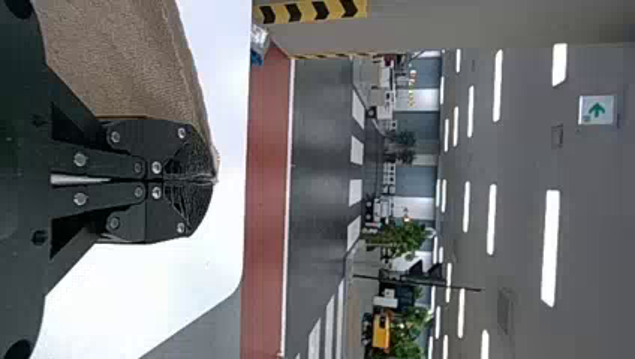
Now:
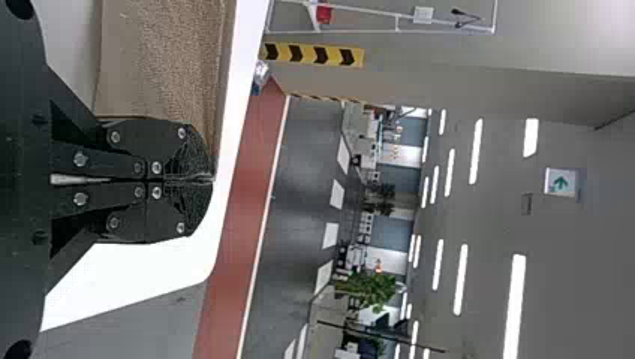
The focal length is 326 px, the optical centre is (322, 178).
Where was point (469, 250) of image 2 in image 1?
[498, 190]
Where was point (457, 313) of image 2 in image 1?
[490, 252]
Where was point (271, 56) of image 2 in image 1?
[268, 19]
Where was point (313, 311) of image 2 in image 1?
[348, 267]
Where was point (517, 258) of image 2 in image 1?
[550, 193]
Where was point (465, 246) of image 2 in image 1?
[493, 186]
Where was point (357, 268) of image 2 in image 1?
[385, 220]
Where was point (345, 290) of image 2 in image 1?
[376, 243]
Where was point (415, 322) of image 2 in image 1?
[448, 264]
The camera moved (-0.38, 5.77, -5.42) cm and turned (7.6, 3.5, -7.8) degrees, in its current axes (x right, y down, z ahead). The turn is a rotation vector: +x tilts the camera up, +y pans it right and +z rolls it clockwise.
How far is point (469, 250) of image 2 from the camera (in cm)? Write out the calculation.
In image 1: (498, 190)
Lens distortion: small
Without the rotation = (498, 190) rotated by (-7.6, -3.5, 7.8) degrees = (470, 255)
Shift in y = 255 - 250 = 5 px, too small to triangulate
Depth ~ 585.6 cm
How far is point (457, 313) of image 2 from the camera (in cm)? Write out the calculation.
In image 1: (490, 252)
Lens distortion: small
Without the rotation = (490, 252) rotated by (-7.6, -3.5, 7.8) degrees = (458, 318)
Shift in y = 318 - 313 = 5 px, too small to triangulate
Depth ~ 585.7 cm
